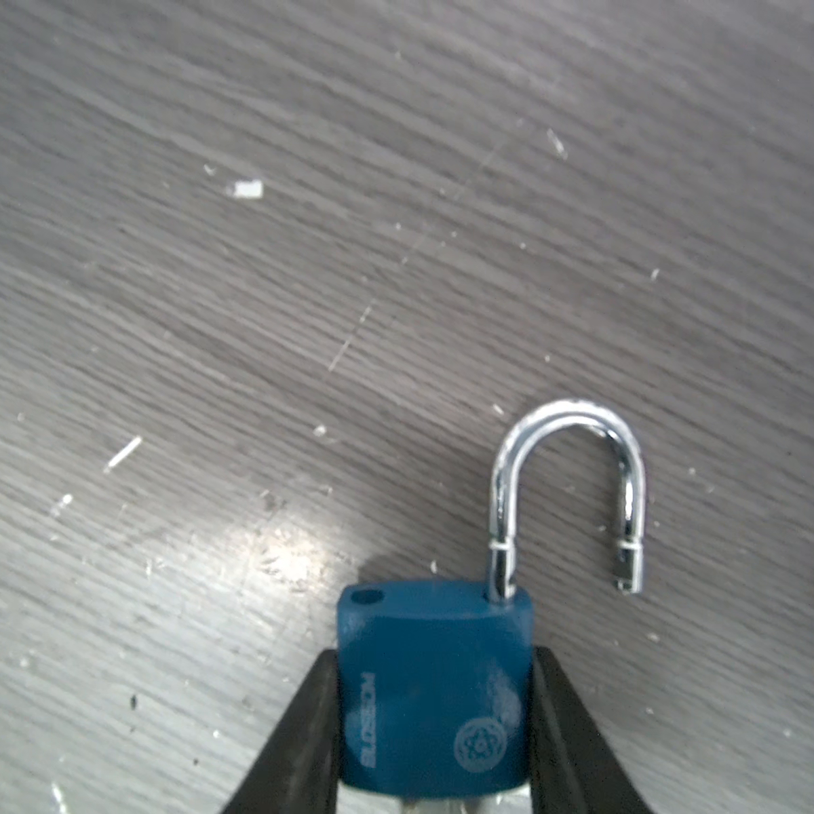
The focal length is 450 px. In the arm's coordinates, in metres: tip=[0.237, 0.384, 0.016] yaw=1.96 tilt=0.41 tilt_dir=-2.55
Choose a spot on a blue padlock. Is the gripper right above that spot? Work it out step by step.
Blue padlock: pixel (433, 640)
Where the gripper would land: (429, 672)
Error right in the image ≈ 0.002 m
Error up in the image ≈ 0.012 m
Image right, in the arm's axes = (cos(yaw), sin(yaw)) = (cos(1.96), sin(1.96)) = (-0.379, 0.925)
Image up, in the arm's axes = (-sin(yaw), cos(yaw)) = (-0.925, -0.379)
Move = error right * image right + error up * image up = 0.002 * (-0.379, 0.925) + 0.012 * (-0.925, -0.379) = (-0.012, -0.003) m
New position = tip + move = (0.237, 0.384) + (-0.012, -0.003) = (0.225, 0.381) m
Distance to move = sqrt((-0.012)^2 + (-0.003)^2) = 0.012 m
Lined up (within 0.02 m)? 0.012 < 0.02, so yes
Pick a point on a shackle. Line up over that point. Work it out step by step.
Shackle: pixel (565, 414)
Where the gripper would land: (429, 672)
Error right in the image ≈ 0.027 m
Error up in the image ≈ 0.050 m
Image right, in the arm's axes = (cos(yaw), sin(yaw)) = (cos(1.96), sin(1.96)) = (-0.379, 0.925)
Image up, in the arm's axes = (-sin(yaw), cos(yaw)) = (-0.925, -0.379)
Move = error right * image right + error up * image up = 0.027 * (-0.379, 0.925) + 0.050 * (-0.925, -0.379) = (-0.056, 0.006) m
New position = tip + move = (0.237, 0.384) + (-0.056, 0.006) = (0.181, 0.390) m
Distance to move = sqrt((-0.056)^2 + 0.006^2) = 0.056 m
Lined up before moving (within 0.02 m)? 0.056 >= 0.02, so no
